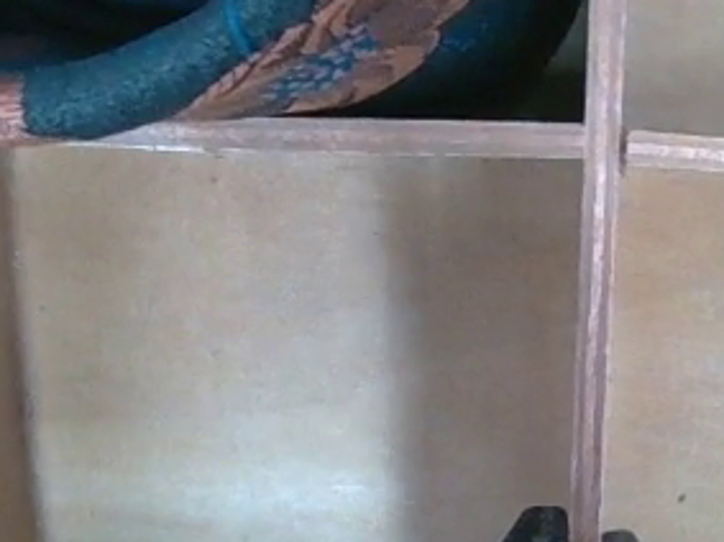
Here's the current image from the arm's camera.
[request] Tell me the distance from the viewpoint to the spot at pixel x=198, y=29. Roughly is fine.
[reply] About 9 centimetres.
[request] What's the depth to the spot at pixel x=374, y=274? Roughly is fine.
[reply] About 16 centimetres.
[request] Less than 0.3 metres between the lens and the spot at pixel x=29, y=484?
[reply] Yes.
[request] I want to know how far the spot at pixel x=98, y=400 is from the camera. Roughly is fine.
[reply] About 17 centimetres.
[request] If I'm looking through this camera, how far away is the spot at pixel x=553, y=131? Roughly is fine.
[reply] About 11 centimetres.
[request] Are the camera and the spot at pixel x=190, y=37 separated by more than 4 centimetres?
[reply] Yes.
